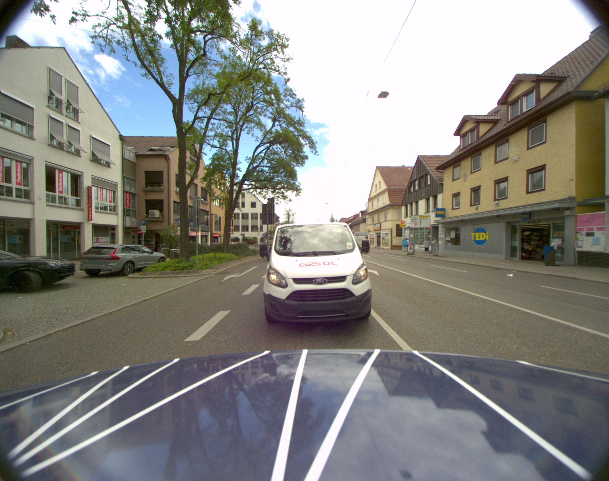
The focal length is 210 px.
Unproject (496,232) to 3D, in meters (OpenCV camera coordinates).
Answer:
(13.81, -0.76, 15.51)

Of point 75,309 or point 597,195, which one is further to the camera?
point 597,195

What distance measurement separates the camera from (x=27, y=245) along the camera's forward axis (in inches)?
634

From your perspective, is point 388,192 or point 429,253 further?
point 388,192

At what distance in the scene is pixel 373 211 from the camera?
137 ft

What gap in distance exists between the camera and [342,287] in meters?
3.26

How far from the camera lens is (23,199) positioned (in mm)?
14264

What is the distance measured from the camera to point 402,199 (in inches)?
1349

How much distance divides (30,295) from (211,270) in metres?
6.16

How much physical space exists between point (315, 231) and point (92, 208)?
21.9 metres

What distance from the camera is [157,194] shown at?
24298mm

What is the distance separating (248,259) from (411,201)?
71.1ft

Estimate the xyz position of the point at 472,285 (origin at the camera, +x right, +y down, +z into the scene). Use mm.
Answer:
(5708, 1462, 7307)

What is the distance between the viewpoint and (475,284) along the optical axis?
24.8 ft

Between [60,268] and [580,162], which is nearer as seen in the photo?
[60,268]

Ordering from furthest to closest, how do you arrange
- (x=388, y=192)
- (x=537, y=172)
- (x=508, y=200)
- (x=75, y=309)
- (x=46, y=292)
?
(x=388, y=192)
(x=508, y=200)
(x=537, y=172)
(x=46, y=292)
(x=75, y=309)

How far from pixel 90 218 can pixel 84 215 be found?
38 cm

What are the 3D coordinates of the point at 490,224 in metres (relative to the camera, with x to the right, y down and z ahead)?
(13.75, -1.36, 15.88)

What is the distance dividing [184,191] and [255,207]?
159 feet

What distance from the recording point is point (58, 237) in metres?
18.0

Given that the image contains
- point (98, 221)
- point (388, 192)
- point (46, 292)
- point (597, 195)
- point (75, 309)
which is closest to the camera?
point (75, 309)

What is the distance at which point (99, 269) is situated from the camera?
10322 millimetres

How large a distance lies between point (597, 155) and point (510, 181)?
11.9 ft
